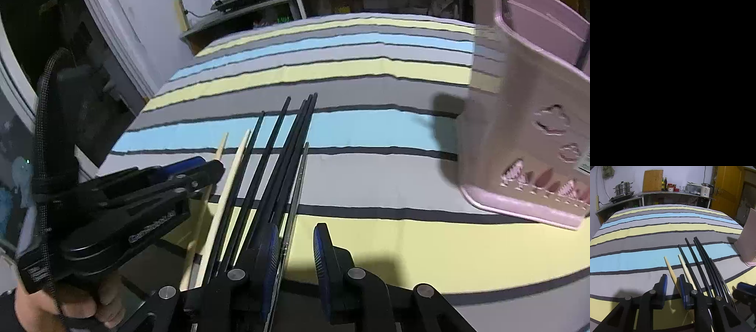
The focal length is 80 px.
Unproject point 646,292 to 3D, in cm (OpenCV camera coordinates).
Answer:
(-2.8, 4.6, 7.3)

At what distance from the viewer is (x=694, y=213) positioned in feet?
1.126

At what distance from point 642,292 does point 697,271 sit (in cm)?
10.1

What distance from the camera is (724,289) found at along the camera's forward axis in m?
0.108

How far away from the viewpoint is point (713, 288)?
11.3 centimetres

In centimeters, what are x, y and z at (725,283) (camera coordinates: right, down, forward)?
(10.0, 6.3, 11.7)

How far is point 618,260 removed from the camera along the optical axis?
0.457ft

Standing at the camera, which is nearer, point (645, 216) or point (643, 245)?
point (643, 245)

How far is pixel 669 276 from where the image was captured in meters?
0.126

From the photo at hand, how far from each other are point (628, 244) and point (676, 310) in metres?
0.171

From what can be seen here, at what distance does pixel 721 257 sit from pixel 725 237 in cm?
11.0

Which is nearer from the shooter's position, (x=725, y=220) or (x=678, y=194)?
(x=725, y=220)

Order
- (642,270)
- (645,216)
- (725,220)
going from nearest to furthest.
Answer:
(642,270), (645,216), (725,220)

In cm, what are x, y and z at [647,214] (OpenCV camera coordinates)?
(-10.4, -14.4, 29.9)

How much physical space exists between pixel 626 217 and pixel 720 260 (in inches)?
14.85

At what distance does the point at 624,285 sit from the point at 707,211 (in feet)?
1.683

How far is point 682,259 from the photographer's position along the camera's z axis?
15.4 cm

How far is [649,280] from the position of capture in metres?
0.119

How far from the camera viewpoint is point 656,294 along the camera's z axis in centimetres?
7.2

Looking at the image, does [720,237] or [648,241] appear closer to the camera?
[648,241]

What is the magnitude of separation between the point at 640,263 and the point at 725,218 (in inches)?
19.56

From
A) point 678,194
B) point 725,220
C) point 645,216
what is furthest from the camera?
point 678,194

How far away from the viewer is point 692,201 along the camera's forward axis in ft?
4.280
